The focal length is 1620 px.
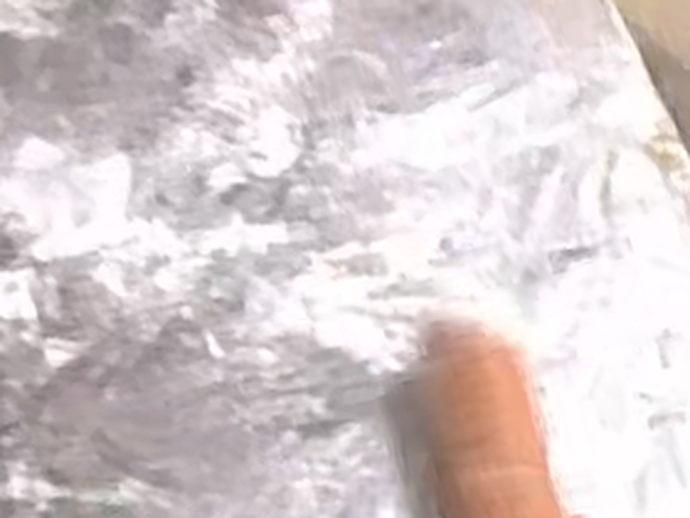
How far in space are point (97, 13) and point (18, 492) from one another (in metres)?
0.179

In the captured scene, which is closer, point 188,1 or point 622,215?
point 622,215

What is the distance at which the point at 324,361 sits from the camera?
17.66 inches

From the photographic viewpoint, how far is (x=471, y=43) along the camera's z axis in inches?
20.40

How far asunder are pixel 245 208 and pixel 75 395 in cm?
8.0

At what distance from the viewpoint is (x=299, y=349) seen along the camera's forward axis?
1.480 ft

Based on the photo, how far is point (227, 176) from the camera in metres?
0.488

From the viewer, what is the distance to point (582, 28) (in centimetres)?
52.6

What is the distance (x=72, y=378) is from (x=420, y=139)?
0.129 m

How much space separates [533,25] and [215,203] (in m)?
0.123

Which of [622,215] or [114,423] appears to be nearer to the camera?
[114,423]

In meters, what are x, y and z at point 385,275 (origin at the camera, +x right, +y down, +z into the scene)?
(0.012, 0.005, 0.464)

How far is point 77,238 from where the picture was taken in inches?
18.59

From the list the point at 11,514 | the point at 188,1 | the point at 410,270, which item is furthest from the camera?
the point at 188,1

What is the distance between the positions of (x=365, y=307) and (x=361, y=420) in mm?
37

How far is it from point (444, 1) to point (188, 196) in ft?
0.370

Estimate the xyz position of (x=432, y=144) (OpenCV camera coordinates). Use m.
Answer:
(0.026, -0.035, 0.492)

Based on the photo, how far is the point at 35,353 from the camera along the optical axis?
450 mm

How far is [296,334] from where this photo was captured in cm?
45.4

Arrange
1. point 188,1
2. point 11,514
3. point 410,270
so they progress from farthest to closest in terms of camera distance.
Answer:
point 188,1
point 410,270
point 11,514

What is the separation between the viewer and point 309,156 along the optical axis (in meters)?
0.492

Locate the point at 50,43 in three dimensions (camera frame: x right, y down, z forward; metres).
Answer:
(-0.095, -0.070, 0.520)
